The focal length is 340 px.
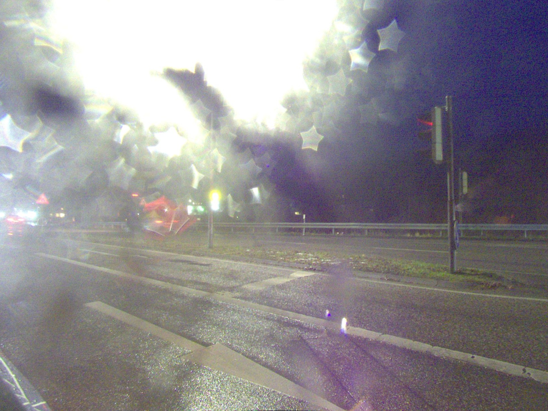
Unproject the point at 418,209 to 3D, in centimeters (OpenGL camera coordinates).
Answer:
(986, -28, -2314)

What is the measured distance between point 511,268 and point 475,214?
16.4m

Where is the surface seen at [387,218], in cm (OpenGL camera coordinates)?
(779, -87, -2332)

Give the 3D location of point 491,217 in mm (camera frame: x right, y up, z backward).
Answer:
(13421, -711, -20774)

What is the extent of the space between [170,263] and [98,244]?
8.60 meters

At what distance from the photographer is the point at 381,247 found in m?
13.4

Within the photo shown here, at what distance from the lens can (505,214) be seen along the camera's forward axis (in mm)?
23545

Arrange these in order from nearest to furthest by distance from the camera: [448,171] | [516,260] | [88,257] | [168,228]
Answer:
[448,171]
[516,260]
[88,257]
[168,228]

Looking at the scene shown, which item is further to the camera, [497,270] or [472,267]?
[472,267]

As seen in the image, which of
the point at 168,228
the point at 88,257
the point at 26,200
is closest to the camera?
the point at 88,257

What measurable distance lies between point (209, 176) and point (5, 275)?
644 centimetres

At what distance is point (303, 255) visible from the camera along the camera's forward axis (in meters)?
9.92

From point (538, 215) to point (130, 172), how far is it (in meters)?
32.1

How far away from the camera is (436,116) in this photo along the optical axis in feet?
23.4

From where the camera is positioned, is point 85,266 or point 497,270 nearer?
point 497,270

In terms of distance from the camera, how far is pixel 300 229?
25.4 meters

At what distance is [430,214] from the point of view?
77.8 ft

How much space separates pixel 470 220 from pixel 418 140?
608 inches

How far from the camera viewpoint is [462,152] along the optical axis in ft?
22.6

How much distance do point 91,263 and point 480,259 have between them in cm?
1087

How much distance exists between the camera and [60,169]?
87.7 feet

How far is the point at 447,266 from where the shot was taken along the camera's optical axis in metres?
7.45

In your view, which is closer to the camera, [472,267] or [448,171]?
[448,171]
